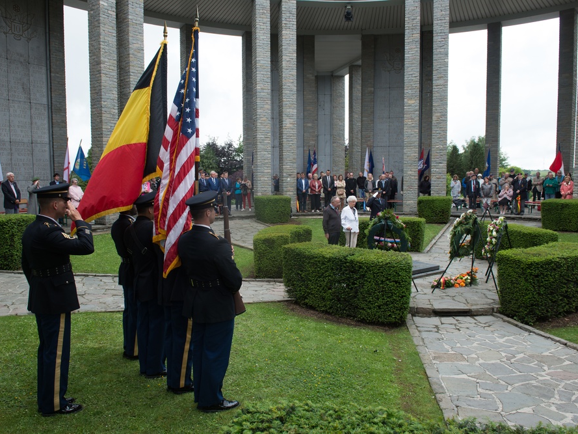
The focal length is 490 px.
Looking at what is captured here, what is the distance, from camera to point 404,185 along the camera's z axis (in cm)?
2384

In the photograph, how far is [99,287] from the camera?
10151 mm

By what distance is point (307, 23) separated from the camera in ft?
93.4

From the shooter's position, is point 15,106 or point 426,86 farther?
point 426,86

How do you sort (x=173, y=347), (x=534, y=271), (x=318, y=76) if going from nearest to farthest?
1. (x=173, y=347)
2. (x=534, y=271)
3. (x=318, y=76)

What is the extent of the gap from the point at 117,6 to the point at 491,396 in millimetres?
20060

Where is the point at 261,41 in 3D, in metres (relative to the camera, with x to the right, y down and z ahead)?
(-1.31, -8.42, 23.32)

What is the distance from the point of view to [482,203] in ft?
78.4

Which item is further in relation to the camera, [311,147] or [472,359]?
[311,147]

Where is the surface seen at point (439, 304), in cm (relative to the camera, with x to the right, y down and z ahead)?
(286, 166, 925)

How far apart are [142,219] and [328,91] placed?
108 feet

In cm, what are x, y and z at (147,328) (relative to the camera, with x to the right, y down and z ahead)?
(-168, 132, 577)

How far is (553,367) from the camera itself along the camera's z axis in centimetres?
642

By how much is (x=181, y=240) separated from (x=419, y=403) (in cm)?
313

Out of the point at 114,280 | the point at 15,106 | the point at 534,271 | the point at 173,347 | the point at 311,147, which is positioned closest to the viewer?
the point at 173,347

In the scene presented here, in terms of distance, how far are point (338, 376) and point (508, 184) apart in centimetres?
1862

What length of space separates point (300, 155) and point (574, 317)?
23.0m

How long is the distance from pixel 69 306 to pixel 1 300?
5.07 m

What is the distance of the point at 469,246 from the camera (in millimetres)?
10976

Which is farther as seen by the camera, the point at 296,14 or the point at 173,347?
the point at 296,14

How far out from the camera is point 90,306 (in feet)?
28.2

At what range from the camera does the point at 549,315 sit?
8401mm

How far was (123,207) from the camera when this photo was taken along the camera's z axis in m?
5.74
